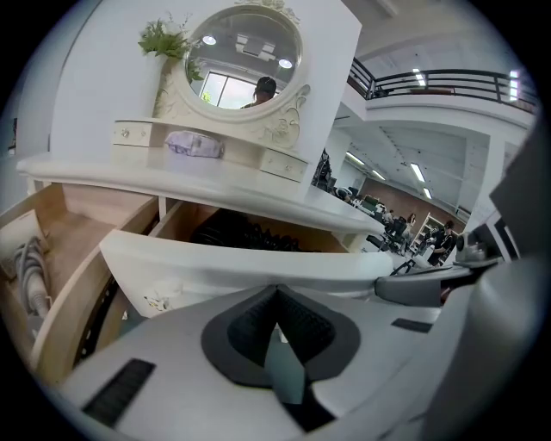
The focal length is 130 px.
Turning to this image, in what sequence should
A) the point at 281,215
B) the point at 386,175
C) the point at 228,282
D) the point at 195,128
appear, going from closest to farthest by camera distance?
the point at 228,282
the point at 281,215
the point at 195,128
the point at 386,175

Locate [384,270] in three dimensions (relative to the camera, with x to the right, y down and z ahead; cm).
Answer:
(14.6, 7.0, 13.3)

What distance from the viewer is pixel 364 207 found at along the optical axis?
12.667 ft

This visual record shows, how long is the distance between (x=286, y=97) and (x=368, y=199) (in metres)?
4.709

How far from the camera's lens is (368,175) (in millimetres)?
4161

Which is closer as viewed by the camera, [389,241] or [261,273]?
[261,273]

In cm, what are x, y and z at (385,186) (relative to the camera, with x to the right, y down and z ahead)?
(430.4, -119.3, 404.1)

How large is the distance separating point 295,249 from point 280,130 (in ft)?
1.531

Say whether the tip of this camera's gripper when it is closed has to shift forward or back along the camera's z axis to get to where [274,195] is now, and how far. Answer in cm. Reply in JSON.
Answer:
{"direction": "forward", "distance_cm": 5.9}

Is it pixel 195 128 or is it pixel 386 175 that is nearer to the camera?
pixel 195 128

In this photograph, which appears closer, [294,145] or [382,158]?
[294,145]

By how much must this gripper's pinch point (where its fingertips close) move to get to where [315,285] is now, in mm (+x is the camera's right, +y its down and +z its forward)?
(33, 15, 7)

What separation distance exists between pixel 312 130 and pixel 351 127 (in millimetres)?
3577

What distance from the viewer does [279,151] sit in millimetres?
393

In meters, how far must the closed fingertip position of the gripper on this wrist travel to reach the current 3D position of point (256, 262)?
0.027

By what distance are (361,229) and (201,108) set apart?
2.011 ft

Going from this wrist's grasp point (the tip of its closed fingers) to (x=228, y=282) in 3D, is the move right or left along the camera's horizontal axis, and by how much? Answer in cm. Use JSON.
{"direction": "left", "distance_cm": 4.8}

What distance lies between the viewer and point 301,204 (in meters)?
0.178

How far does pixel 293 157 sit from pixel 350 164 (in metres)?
4.696

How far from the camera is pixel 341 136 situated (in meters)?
3.319

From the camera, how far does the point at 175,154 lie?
26.3 centimetres

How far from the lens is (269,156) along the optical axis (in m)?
0.402

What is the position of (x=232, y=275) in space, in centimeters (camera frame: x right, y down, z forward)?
(-3.6, 5.0, 10.3)

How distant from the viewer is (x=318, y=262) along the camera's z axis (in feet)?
0.415

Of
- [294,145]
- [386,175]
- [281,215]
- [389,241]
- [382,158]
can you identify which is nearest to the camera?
[281,215]

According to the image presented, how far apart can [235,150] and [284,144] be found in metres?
0.199

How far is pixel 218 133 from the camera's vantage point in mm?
331
